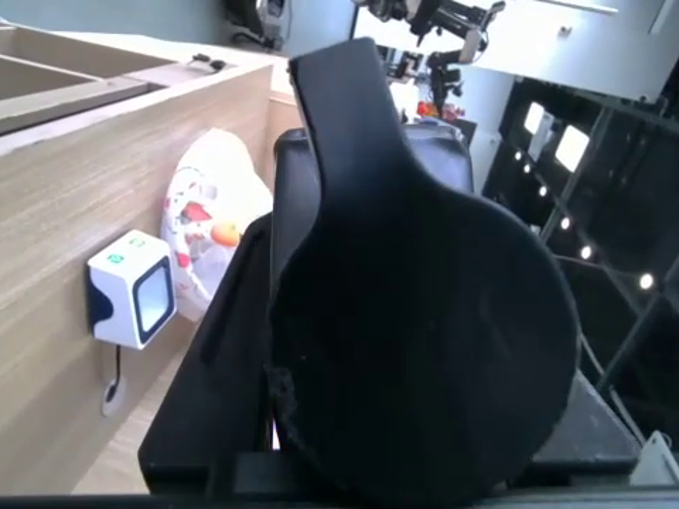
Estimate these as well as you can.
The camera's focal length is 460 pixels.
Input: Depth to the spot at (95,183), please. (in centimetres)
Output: 48.5 centimetres.
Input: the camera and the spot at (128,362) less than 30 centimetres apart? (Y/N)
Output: N.
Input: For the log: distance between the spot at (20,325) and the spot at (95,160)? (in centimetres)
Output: 18.4 centimetres.
